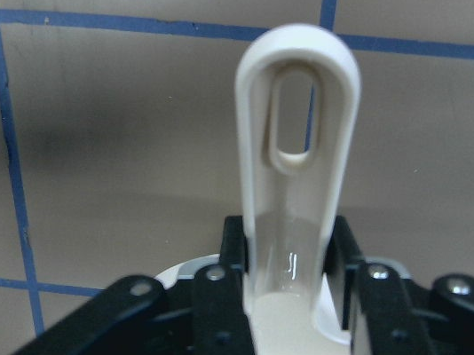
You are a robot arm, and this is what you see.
The estimated depth of the handle located at (290, 190) from the camera is 0.15 m.
The handle located at (290, 190) has a width of 0.03 m.
